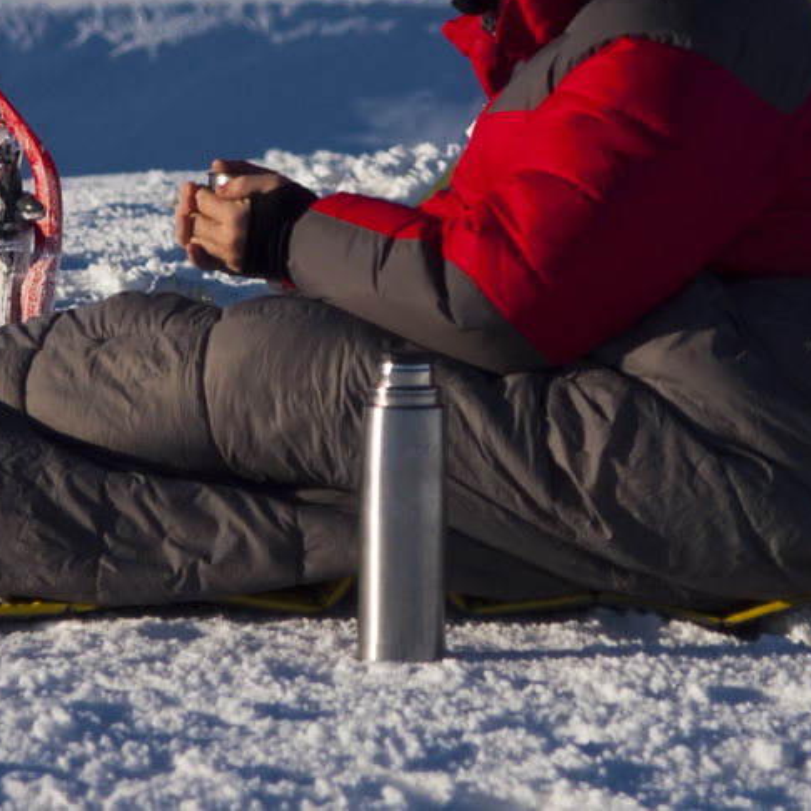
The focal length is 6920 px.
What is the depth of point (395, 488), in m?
6.968
